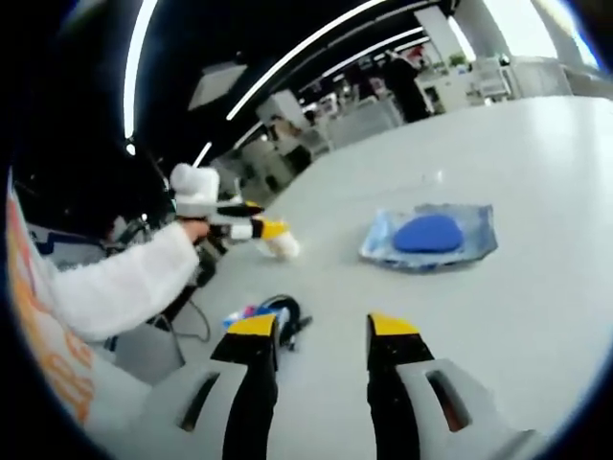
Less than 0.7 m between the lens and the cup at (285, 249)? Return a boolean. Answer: True
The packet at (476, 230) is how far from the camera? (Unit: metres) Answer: ~0.213 m
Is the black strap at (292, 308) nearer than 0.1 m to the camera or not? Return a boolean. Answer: False
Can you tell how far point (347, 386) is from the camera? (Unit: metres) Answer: ~0.170 m
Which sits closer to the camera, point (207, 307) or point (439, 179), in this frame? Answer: Point (439, 179)
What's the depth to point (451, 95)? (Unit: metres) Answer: ~1.912 m
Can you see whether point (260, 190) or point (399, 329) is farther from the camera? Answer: Point (260, 190)
